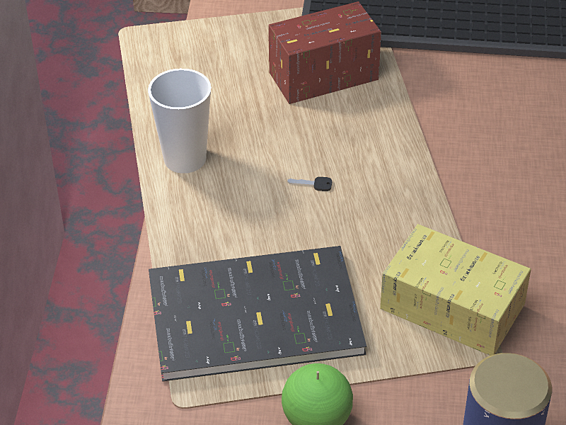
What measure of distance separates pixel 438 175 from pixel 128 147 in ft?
4.286

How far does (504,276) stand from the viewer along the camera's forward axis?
1.400 metres

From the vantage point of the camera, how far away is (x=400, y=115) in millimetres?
1661

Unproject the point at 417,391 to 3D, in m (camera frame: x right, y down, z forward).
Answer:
(0.133, 0.178, 1.372)

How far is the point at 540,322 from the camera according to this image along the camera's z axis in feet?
4.704

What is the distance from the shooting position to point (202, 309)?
4.682 ft

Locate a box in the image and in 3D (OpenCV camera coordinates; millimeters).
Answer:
(324,52), at (49, -190, 1640)

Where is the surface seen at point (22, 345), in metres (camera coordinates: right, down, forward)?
(-0.443, 0.226, 2.349)

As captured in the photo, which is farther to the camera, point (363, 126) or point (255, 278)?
point (363, 126)

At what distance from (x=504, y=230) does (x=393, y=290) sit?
0.184 m

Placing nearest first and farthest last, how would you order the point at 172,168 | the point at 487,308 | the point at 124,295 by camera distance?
1. the point at 487,308
2. the point at 172,168
3. the point at 124,295

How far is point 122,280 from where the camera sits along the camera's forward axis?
2542 mm

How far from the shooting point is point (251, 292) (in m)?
1.443

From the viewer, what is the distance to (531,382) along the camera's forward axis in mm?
1241

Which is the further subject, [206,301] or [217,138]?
[217,138]

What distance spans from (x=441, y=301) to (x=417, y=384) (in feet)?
0.284

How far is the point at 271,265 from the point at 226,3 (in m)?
0.488

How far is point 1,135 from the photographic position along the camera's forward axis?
2139 millimetres
